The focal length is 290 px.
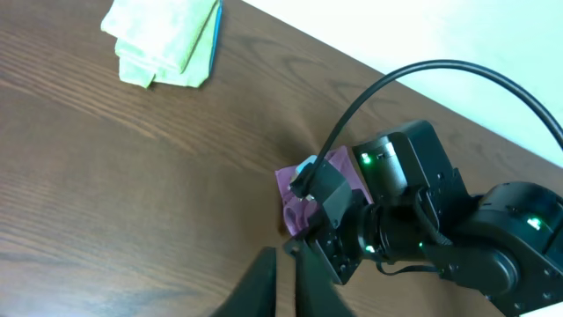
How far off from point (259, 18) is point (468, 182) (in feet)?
1.95

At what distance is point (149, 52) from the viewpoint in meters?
0.39

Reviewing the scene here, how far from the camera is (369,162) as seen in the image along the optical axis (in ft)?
0.81

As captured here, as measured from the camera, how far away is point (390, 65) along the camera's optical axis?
2.207 feet

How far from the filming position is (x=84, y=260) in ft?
1.10

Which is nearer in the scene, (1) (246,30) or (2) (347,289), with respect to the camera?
(2) (347,289)

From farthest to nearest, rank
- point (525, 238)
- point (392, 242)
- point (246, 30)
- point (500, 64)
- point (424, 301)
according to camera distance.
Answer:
point (500, 64) > point (246, 30) > point (424, 301) > point (392, 242) > point (525, 238)

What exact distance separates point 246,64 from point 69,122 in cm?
29.4

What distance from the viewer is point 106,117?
0.40 m

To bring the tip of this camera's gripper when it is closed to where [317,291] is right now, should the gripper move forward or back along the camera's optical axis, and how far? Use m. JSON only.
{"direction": "back", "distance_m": 0.031}

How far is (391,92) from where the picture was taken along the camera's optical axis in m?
0.66

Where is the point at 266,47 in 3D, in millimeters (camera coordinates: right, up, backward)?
(-33, 219, -564)

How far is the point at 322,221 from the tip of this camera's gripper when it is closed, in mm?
228

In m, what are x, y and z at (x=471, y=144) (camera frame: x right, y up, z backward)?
(0.470, 0.035, -0.712)

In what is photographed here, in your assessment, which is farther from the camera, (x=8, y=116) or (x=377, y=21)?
(x=377, y=21)

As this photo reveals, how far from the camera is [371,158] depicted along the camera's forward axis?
24.3 centimetres

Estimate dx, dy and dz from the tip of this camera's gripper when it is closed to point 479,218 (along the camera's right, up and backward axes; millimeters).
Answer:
(135, -7, -98)

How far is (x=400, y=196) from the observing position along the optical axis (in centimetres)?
23.8

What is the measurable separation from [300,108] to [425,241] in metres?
0.37

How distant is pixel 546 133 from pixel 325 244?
81.6cm

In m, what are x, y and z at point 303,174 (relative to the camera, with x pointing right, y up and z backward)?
(0.022, -0.018, -0.322)

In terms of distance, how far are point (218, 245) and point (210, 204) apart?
5.9 cm

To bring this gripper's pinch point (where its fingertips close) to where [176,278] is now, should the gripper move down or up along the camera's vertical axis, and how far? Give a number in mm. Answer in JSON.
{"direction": "down", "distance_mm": 120}

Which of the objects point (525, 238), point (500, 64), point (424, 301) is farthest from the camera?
point (500, 64)

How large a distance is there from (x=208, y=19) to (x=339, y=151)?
0.31m

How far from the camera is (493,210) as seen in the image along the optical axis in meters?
0.20

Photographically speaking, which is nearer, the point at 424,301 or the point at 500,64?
the point at 424,301
